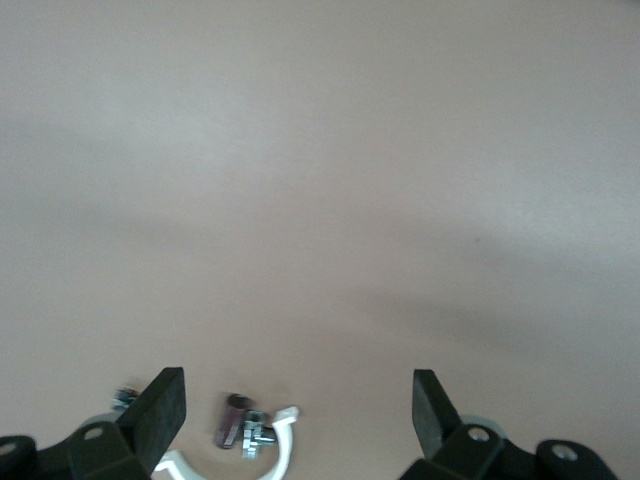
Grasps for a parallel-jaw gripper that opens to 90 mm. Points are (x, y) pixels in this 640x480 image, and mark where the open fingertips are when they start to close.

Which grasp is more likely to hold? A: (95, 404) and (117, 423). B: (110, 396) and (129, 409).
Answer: B

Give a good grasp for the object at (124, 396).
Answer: [[111, 386], [134, 405]]

